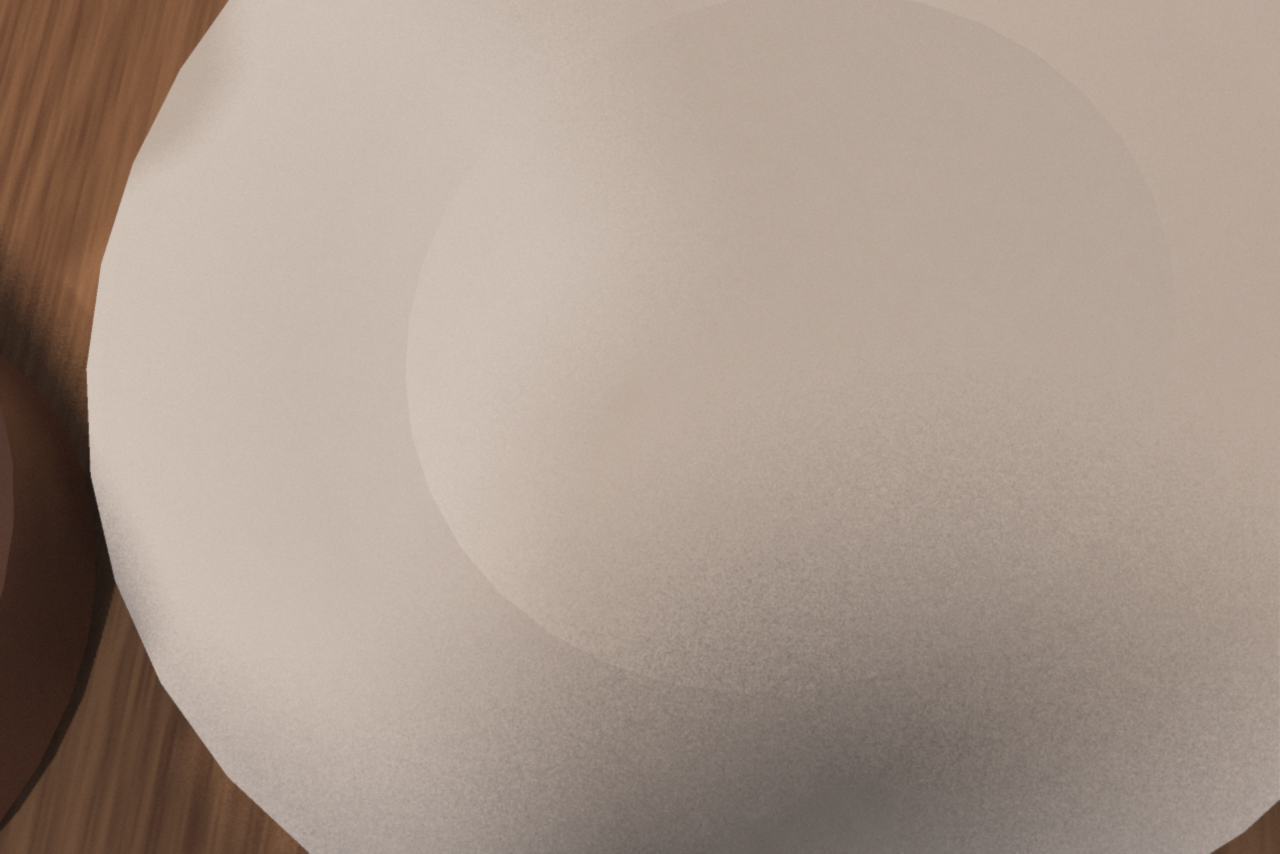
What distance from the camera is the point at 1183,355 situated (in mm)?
299

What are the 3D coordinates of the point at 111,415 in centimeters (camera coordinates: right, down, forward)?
(-8.4, -0.2, 31.4)

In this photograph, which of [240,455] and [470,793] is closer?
[470,793]

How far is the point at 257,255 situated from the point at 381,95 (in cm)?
3.6

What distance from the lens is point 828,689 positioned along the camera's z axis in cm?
29.1

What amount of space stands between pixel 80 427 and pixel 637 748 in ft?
0.394

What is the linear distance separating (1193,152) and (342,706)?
0.513ft

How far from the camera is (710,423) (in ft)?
1.026

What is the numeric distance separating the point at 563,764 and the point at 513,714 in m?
0.012

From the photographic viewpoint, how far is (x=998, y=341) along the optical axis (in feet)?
1.008

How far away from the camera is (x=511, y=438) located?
319 mm

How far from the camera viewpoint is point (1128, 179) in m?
0.313

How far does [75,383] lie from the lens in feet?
1.140

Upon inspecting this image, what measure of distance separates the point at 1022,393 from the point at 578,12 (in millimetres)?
106

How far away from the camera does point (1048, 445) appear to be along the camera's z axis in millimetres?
299

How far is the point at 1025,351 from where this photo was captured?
306 mm

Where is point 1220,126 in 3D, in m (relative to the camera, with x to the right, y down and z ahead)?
(0.090, -0.047, 0.308)

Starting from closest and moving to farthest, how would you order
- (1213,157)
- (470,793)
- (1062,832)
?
(1062,832) < (470,793) < (1213,157)

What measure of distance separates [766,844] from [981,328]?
0.089m

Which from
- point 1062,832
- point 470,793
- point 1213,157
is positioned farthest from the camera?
point 1213,157

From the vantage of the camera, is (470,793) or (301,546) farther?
(301,546)

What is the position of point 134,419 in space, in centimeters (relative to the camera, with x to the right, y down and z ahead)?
(-8.0, -0.1, 31.4)
